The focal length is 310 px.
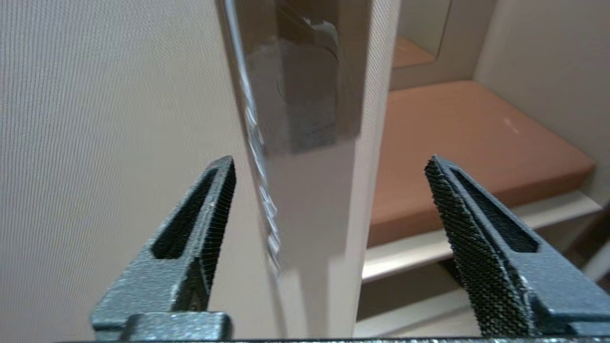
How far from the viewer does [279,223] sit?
277 millimetres

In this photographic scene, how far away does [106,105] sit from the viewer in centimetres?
17.1

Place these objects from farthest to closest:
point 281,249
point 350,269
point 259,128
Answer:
point 350,269, point 281,249, point 259,128

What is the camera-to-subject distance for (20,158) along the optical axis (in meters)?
0.175

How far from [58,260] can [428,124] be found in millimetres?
767

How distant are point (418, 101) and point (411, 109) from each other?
4.9 cm

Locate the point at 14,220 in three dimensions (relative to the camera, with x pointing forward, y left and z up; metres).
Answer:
(0.197, 0.187, -0.029)

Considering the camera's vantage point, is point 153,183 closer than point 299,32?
No

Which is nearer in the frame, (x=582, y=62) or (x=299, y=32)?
(x=299, y=32)

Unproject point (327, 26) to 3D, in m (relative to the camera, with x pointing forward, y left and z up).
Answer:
(0.162, -0.011, 0.078)

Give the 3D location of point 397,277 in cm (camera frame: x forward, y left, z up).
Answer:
(94.8, -28.0, -31.5)

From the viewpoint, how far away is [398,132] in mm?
761

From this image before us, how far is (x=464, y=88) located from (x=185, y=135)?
3.076 feet

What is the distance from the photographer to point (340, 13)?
16.1 cm

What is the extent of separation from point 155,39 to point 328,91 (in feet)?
0.316

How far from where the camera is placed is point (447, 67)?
924 mm

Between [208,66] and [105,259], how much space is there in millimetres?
176

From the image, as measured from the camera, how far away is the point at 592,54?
0.648 metres

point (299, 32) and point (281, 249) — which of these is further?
point (281, 249)

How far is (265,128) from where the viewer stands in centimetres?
19.2

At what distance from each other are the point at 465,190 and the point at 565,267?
0.110ft

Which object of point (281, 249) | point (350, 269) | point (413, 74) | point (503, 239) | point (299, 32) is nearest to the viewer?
point (503, 239)

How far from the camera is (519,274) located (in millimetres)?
73
